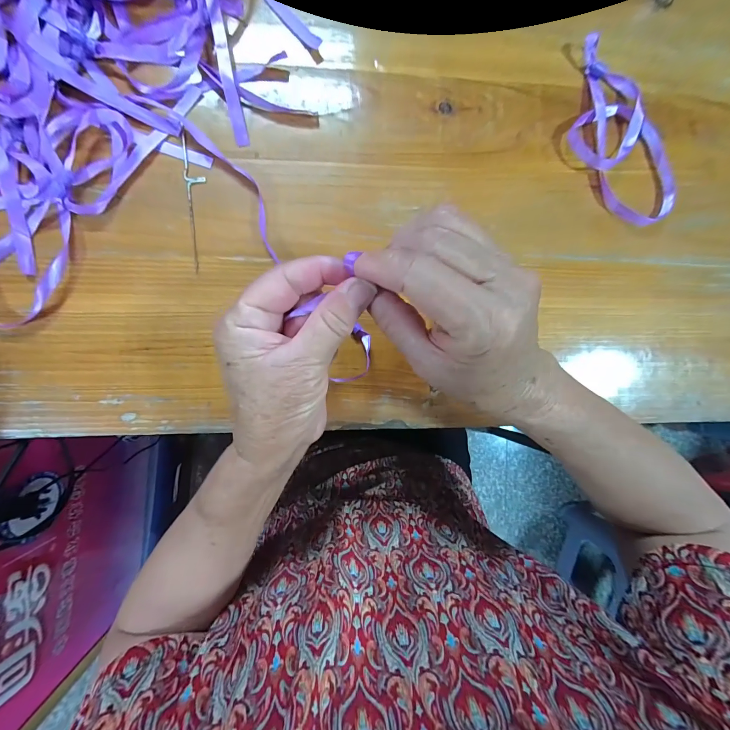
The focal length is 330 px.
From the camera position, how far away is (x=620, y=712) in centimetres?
17.1

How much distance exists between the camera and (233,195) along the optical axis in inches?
10.48

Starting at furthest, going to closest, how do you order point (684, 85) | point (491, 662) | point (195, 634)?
point (684, 85) > point (195, 634) > point (491, 662)

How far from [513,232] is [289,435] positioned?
25.4cm

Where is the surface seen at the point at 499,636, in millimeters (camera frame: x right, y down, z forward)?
(84, 169, 204)

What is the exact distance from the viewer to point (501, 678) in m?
0.183

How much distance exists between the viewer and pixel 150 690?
19.2cm

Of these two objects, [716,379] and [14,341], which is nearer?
[14,341]

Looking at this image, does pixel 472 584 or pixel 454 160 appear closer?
pixel 472 584

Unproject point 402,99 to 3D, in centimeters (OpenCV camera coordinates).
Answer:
(3.2, -22.9, 28.3)

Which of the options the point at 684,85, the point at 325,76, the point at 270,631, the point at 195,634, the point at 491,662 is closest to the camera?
the point at 491,662

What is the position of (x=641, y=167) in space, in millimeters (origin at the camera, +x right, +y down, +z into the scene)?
(251, -179, 297)

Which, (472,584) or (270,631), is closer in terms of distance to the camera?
(270,631)

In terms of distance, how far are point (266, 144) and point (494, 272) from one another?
23.8cm

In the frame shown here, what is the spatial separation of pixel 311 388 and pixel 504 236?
0.225m

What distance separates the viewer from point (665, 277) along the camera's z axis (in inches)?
11.80

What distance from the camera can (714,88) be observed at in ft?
1.019

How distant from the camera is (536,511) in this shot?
1.062 meters

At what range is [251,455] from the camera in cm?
18.4

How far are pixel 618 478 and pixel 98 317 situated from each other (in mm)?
399

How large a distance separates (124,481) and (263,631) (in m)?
0.532

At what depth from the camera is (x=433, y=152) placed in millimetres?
282

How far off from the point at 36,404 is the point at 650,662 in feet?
1.476
